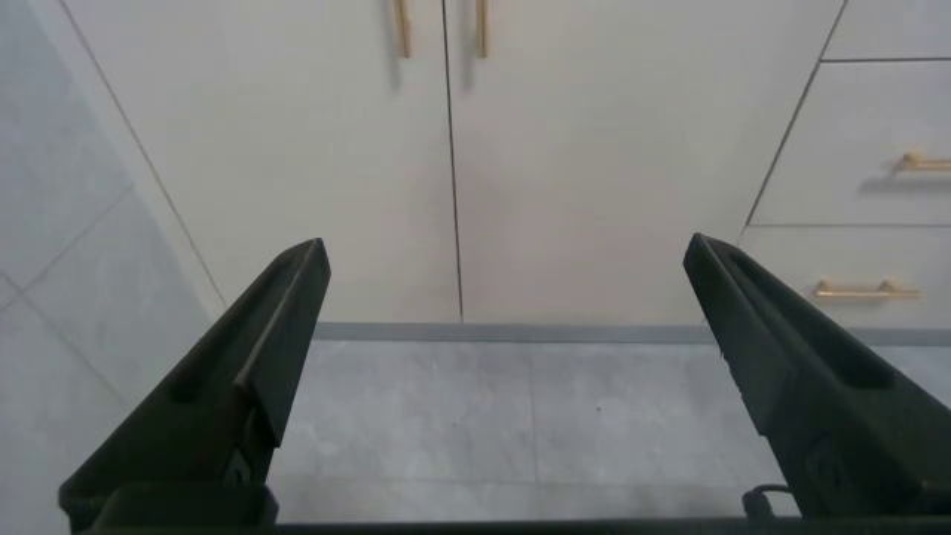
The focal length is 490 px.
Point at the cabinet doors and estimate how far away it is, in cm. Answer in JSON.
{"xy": [596, 149], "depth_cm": 60.8}
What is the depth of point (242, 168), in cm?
64.8
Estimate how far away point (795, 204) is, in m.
0.65
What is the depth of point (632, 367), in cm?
89.7
